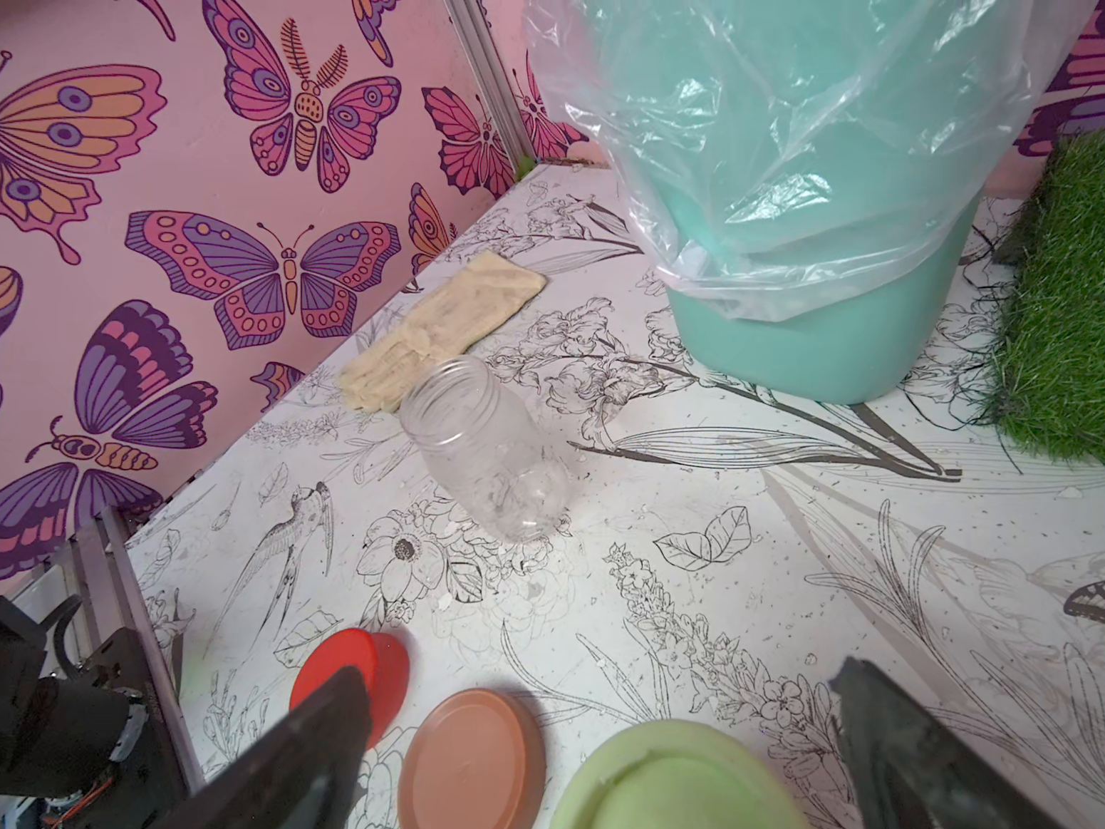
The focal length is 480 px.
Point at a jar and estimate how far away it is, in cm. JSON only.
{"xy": [492, 458], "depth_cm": 29.6}
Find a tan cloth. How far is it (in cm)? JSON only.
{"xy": [492, 286], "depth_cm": 58.1}
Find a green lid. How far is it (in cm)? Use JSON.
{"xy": [672, 788], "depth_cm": 14.5}
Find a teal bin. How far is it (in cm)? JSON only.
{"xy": [838, 354], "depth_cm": 30.7}
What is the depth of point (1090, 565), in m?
0.251
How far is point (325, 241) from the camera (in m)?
0.649
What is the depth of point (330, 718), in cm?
8.3
